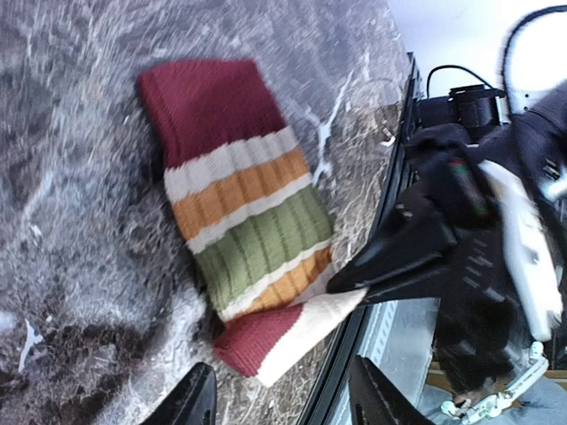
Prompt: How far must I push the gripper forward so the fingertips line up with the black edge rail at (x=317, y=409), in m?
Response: 0.061 m.

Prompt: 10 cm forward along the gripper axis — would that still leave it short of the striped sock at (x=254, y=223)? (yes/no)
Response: No

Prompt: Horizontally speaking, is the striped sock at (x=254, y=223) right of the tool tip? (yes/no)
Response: No

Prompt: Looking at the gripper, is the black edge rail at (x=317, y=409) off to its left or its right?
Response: That's right.

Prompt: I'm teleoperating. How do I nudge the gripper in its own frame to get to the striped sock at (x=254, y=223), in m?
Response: It's 0.012 m to the left, 0.024 m up and 0.062 m forward.

